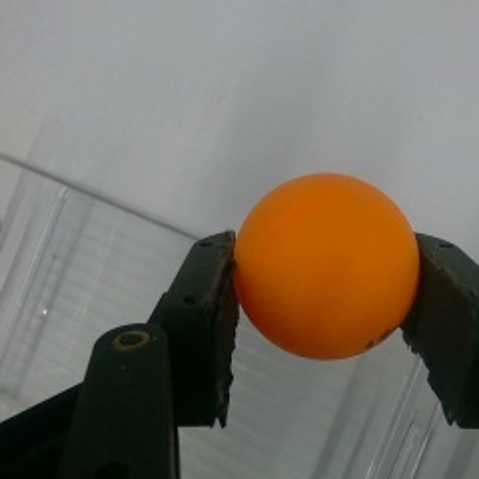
### what is distance of the orange ball @ <326, 254> to the camera
7.5 cm

### Quick check: the orange ball @ <326, 254> wider than 7.3 cm?
No

